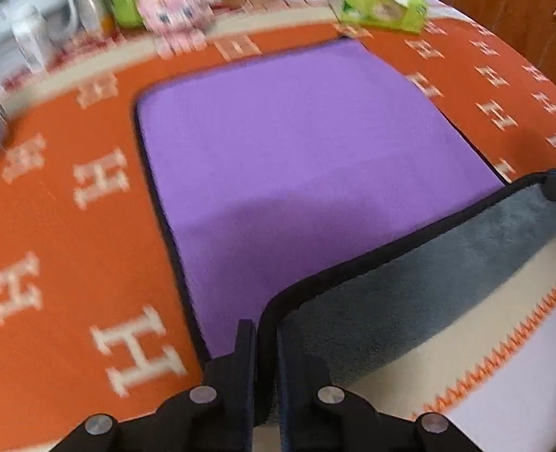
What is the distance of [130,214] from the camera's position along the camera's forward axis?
231mm

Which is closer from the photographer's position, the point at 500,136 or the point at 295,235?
the point at 295,235

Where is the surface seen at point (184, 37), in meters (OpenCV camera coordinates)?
(-0.112, -0.238, 0.360)

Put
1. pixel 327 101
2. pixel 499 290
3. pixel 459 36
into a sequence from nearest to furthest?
1. pixel 499 290
2. pixel 327 101
3. pixel 459 36

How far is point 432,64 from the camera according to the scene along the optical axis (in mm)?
380

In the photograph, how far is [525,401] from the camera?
0.540ft

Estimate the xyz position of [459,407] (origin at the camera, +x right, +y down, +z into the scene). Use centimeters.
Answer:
(11.8, 11.2, 16.6)

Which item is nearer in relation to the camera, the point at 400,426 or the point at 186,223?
the point at 400,426

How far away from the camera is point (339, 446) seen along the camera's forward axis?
6.3 cm

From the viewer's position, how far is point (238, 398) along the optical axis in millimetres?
78

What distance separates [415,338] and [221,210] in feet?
0.504

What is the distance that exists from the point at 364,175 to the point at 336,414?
0.210 meters

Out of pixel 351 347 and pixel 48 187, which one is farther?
pixel 48 187

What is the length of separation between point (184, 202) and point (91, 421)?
0.606 feet

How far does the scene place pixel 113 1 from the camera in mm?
345

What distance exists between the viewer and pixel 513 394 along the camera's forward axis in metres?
0.168

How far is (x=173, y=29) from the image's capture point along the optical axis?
0.340 m

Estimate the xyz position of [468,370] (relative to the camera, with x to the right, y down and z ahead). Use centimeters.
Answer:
(12.7, 9.2, 17.9)

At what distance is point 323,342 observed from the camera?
167 mm

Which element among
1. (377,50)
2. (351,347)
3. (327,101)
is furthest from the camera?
(377,50)

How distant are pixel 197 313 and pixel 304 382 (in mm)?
120

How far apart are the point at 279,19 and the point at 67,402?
50.7 centimetres

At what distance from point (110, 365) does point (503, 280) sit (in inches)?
10.91
